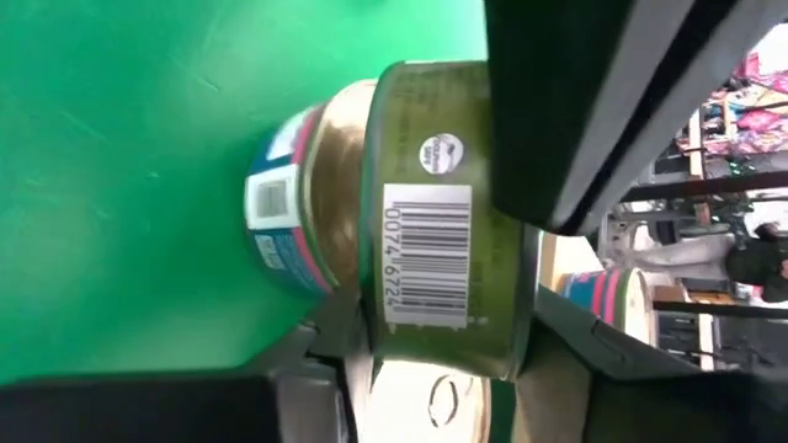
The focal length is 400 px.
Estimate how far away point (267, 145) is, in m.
0.134
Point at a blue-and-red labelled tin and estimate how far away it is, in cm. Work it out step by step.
Location: (277, 228)
Endpoints: (281, 127), (292, 279)
Span in pixels = √((292 − 281)² + (279 − 127)²) = 152 px
Real span ≈ 5.0 cm
Depth = focal length × real span ÷ span in pixels = 400 × 5.0 ÷ 152 = 13.2 cm
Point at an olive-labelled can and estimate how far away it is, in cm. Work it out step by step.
Location: (445, 270)
Endpoints: (441, 363), (460, 63)
Span in pixels = √((460 − 441)² + (363 − 63)²) = 301 px
Real span ≈ 6.5 cm
Depth = focal length × real span ÷ span in pixels = 400 × 6.5 ÷ 301 = 8.6 cm
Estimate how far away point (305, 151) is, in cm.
11.4
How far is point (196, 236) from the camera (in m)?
0.133
